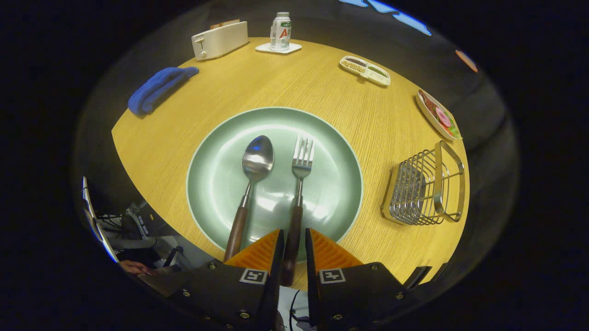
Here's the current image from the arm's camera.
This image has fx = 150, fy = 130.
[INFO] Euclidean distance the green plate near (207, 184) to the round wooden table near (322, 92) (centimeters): 26.1
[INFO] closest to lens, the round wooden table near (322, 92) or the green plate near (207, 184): green plate
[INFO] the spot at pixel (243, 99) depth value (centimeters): 22.1
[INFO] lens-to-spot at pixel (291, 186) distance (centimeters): 17.9
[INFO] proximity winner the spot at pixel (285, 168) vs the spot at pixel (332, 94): spot at pixel (285, 168)
